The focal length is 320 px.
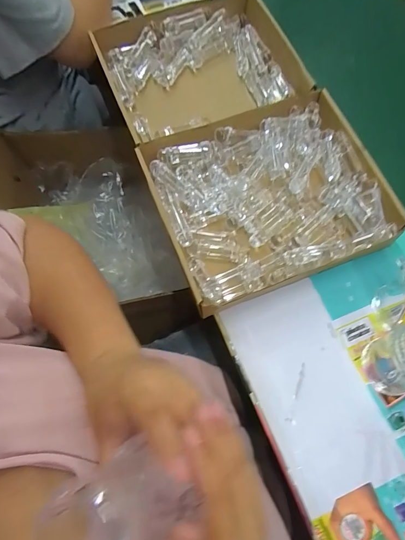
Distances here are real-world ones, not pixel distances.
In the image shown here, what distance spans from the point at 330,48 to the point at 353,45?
5.6 cm

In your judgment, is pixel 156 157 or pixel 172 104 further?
pixel 172 104

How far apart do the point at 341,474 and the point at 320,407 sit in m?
0.085

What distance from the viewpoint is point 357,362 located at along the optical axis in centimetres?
40.8

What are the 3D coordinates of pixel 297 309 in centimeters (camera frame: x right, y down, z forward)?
(13.9, 6.3, 44.5)

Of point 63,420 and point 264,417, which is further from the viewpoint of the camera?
point 264,417

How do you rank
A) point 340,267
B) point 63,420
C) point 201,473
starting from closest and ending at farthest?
point 201,473 → point 63,420 → point 340,267

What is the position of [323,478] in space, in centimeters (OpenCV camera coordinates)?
(15.3, 26.4, 35.0)

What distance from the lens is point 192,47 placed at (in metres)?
0.669

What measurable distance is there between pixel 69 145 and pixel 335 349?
70.3 cm

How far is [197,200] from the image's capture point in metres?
0.517

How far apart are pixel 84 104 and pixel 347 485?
3.010 ft

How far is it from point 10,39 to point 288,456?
2.545 feet

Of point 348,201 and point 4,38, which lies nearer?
point 348,201

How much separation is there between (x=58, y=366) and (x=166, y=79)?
0.546 meters

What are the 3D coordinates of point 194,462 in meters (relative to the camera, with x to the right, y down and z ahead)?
(-0.004, 0.119, 0.180)

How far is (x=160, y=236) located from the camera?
2.567 ft

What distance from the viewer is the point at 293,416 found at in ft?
1.267

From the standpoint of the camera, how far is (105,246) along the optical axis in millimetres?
769

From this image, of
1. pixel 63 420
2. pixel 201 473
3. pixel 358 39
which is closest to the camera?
pixel 201 473

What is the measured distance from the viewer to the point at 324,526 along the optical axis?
1.060 feet

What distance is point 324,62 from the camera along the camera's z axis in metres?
0.892

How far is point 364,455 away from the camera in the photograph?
0.354 m
